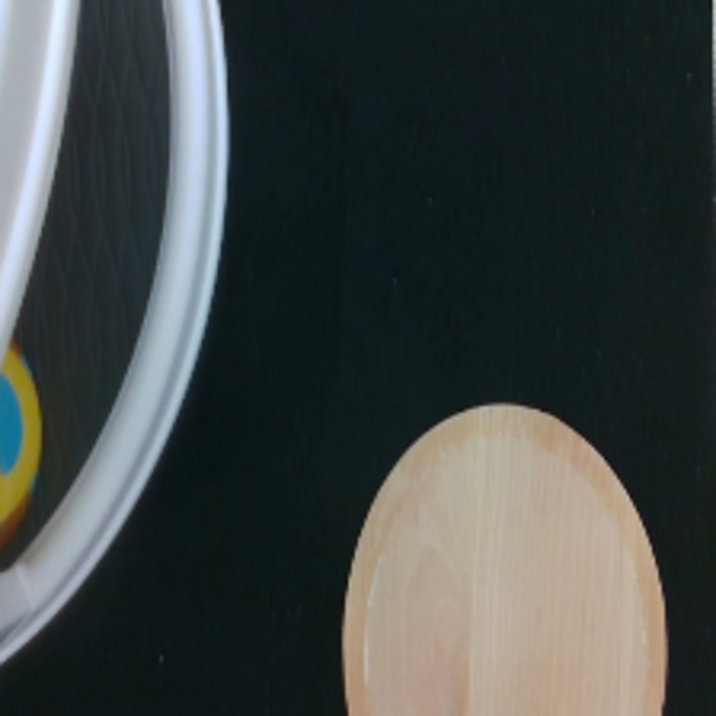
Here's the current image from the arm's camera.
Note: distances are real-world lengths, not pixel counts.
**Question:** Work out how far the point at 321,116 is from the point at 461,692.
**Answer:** 6.4 inches

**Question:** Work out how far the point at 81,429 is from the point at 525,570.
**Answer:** 7.0 inches

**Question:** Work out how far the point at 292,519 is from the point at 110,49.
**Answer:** 5.7 inches

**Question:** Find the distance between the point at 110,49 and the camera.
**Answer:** 12.4 inches

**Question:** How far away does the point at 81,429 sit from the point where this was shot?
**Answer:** 12.3 inches

